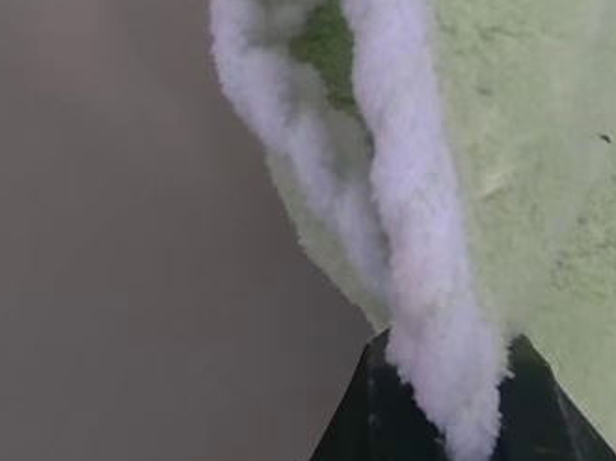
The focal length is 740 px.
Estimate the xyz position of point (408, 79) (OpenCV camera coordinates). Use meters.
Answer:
(0.009, -0.014, 0.069)

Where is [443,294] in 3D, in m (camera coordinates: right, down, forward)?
(0.013, 0.006, 0.067)

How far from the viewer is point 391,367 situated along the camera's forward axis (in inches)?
2.76

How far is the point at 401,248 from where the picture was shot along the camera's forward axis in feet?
0.23

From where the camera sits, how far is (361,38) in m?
0.07

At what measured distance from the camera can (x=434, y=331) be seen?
0.07 m

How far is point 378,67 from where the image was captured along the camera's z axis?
6.9cm

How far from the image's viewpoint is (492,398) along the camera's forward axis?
66 mm

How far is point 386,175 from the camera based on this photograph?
69 millimetres

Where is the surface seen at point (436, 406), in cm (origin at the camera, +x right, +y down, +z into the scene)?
(1.2, 1.6, 6.6)

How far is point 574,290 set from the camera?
0.368 ft

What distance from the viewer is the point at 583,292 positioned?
0.373ft
